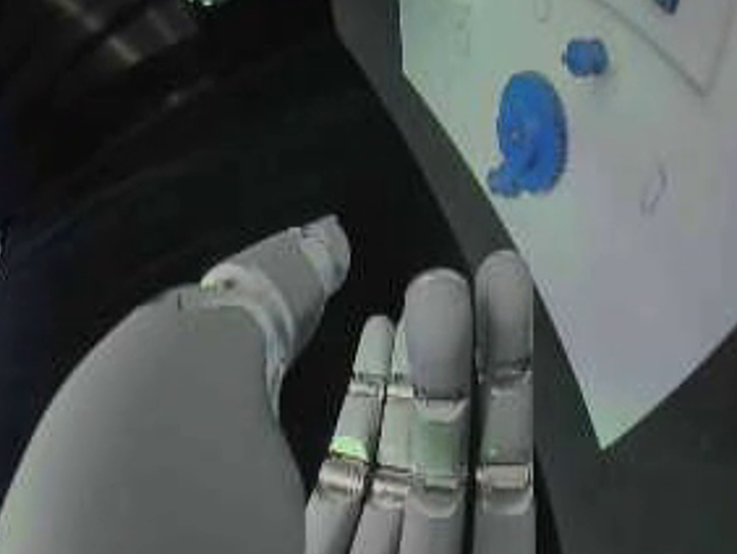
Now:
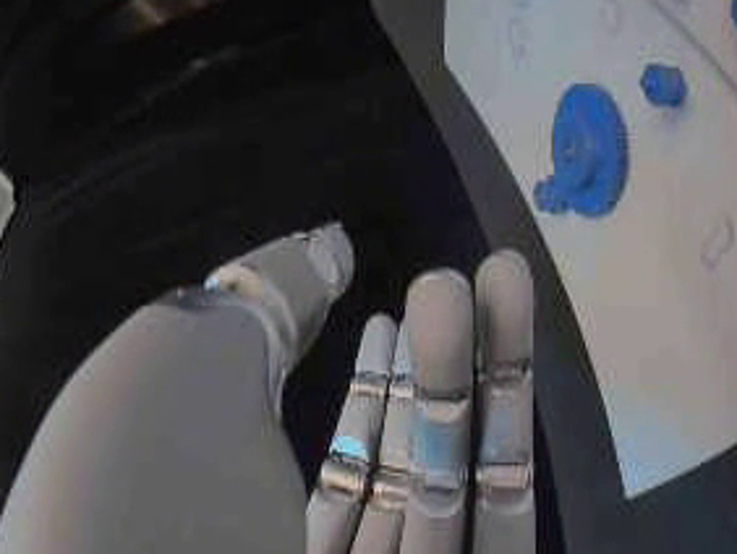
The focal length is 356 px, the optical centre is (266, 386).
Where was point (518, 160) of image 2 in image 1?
[473, 153]
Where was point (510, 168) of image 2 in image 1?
[467, 162]
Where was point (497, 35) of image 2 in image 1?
[445, 41]
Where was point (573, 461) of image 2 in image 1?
[549, 426]
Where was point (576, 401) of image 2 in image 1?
[545, 368]
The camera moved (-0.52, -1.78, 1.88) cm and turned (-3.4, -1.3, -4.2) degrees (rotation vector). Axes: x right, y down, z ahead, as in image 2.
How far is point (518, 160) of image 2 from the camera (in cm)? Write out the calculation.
Match in image 1: (473, 153)
Lens distortion: too large to triangulate
Depth by eye ≈ 22.9 cm
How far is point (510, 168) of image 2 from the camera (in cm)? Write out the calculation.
Match in image 1: (467, 162)
Lens distortion: too large to triangulate
Depth by eye ≈ 24.6 cm
